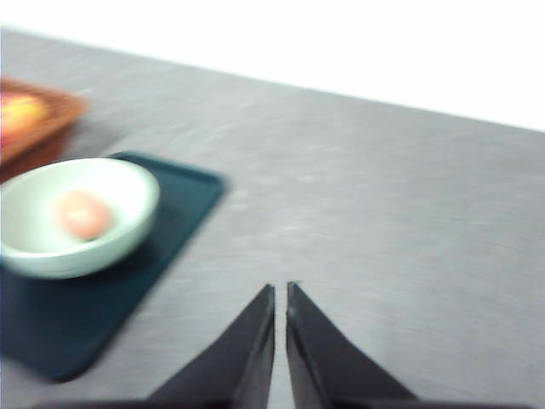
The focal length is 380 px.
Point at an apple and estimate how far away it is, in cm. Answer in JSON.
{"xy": [23, 110], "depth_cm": 42.9}
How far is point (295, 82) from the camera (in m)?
0.72
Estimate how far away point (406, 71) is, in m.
0.65
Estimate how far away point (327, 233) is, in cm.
41.4
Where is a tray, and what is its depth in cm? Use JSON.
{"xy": [60, 323], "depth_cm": 30.5}
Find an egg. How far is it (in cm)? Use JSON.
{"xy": [83, 216], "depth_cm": 35.2}
